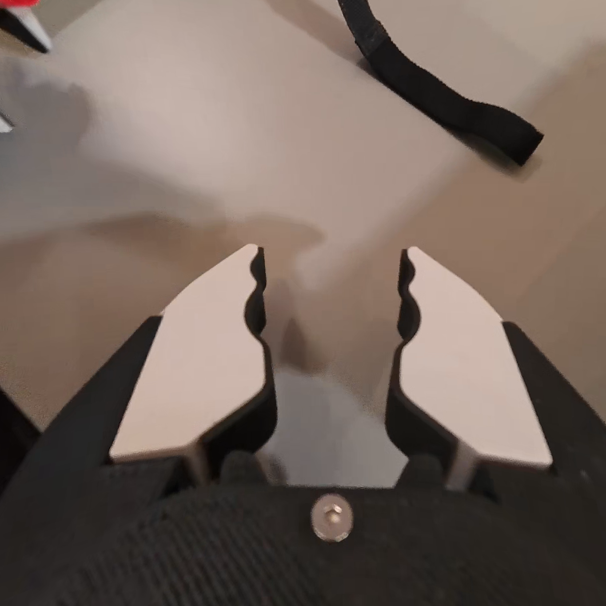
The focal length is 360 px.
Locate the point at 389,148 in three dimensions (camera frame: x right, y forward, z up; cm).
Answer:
(4.8, 18.3, 8.5)

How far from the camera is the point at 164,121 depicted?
0.624 feet

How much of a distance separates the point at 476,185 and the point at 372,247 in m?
0.067

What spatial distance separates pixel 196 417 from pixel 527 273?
0.170m

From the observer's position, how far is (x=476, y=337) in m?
0.086

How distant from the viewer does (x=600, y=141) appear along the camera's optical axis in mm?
179

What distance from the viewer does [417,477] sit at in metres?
0.060

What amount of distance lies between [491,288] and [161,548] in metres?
0.168

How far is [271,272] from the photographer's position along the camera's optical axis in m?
0.176

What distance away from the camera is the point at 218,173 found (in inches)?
7.28

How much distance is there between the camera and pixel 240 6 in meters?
0.199

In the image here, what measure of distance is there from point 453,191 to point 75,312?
0.195 meters

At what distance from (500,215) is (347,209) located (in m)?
0.081

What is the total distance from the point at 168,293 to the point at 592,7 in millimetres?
303

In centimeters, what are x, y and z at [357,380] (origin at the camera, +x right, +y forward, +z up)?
(2.6, 16.7, -3.5)

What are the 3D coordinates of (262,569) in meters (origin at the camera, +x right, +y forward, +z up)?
(-0.005, 0.049, -0.033)

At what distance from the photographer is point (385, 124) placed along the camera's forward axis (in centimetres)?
18.5

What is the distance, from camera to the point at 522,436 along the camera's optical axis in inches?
2.57
